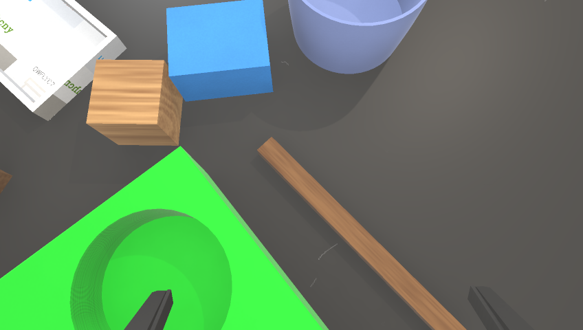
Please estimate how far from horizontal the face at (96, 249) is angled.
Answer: roughly 90°
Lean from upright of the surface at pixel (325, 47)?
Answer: roughly 5°
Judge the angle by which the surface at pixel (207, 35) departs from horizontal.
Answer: roughly 0°
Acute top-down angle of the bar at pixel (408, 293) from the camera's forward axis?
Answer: roughly 43°
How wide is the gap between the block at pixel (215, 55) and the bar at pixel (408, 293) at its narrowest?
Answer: roughly 2.6cm
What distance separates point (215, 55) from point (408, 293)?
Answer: roughly 13.1cm
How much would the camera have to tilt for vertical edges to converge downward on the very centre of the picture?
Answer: roughly 15°
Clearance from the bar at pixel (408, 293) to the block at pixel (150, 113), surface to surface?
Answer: roughly 3.9cm
